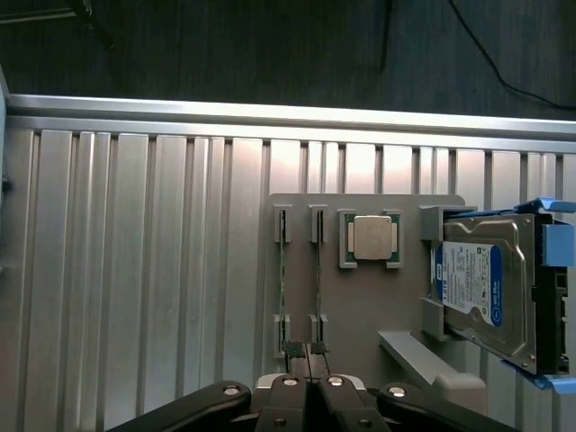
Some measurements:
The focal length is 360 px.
What depth would a depth sensor at the camera report for the square silver processor at (375, 238)? Use cm.
Answer:
35.1cm
Tell me the distance between the camera and the slatted metal table at (136, 271). Use cm.
Answer:
36.3cm
The blue-labelled hard drive at (481, 288) — depth? Use cm.
Answer:
27.1cm
Distance between the slatted metal table at (136, 271) and the spot at (90, 27) please
Use cm.
Answer:
109.0cm
Guess how far the spot at (340, 409) is from the lens. Use cm.
Answer:
9.1cm
Can you tell how much farther the camera is from the spot at (90, 27) than from the spot at (357, 346)? Use cm.
Answer:
73.9cm
Quick one: depth of the spot at (67, 74)? Use cm.
Answer:
120.3cm
distance camera the spot at (409, 270)
Use cm.
Answer:
36.5cm
